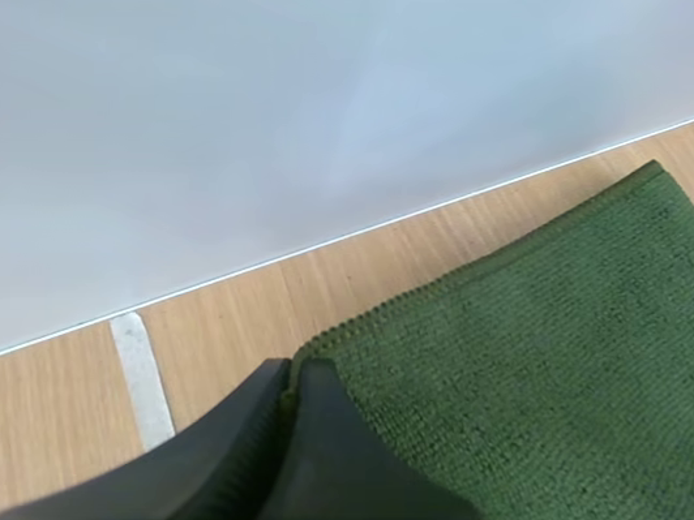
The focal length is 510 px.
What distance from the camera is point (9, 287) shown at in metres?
0.140

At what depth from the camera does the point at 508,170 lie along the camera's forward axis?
0.199 metres

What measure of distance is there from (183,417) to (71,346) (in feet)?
0.162

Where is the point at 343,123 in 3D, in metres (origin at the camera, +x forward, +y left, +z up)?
(0.121, 0.001, 0.033)

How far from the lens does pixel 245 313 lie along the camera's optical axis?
0.192 meters

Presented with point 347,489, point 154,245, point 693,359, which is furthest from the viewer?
point 693,359

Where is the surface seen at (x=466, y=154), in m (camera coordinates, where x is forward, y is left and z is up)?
(0.165, -0.039, 0.035)

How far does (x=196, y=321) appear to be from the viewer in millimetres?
190

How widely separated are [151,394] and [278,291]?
5.8 cm

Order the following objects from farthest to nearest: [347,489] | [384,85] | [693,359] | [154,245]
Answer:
[693,359] → [154,245] → [384,85] → [347,489]

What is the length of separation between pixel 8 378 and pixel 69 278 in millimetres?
65

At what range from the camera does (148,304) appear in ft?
0.623

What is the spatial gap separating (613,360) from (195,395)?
149mm

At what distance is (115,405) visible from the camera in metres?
0.181

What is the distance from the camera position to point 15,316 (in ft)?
0.523

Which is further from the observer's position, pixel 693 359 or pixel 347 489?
pixel 693 359

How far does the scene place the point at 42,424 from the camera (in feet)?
0.585

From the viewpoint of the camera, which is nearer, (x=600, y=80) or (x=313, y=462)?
(x=313, y=462)

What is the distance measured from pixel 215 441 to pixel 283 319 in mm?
112

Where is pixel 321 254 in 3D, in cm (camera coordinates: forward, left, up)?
(19.9, 1.0, 0.2)

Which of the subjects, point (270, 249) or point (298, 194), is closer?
point (298, 194)

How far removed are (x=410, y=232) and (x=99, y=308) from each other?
118mm

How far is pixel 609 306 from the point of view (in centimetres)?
18.4
